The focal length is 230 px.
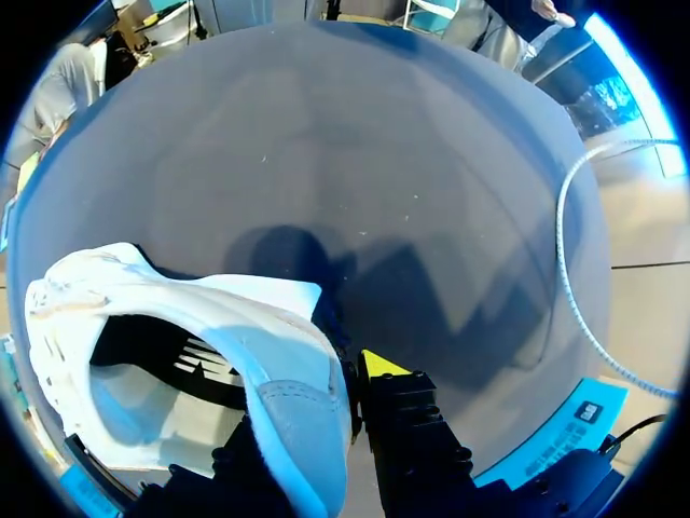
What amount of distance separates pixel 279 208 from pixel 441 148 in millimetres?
149

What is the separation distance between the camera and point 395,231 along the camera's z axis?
0.16 meters

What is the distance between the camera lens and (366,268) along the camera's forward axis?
0.15 metres

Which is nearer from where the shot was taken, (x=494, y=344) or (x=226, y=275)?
(x=226, y=275)

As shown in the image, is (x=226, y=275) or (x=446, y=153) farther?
(x=446, y=153)

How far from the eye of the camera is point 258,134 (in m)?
0.15

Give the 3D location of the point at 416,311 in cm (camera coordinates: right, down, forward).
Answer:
(5.4, 3.5, 16.0)

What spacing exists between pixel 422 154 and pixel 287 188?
11.4 centimetres

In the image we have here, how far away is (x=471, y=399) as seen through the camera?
0.543 ft

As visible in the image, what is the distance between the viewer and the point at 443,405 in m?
0.16

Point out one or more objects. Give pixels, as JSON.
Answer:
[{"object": "white shoe", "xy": [217, 325]}]

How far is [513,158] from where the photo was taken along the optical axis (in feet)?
0.63

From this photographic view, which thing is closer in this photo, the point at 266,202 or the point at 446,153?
the point at 266,202

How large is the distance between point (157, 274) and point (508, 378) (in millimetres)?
340

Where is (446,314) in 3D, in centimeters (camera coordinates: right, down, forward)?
(8.2, 4.0, 16.4)

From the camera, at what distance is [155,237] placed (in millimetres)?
131

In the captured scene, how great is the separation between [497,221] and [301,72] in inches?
9.19

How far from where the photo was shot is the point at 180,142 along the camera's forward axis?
13.6 cm
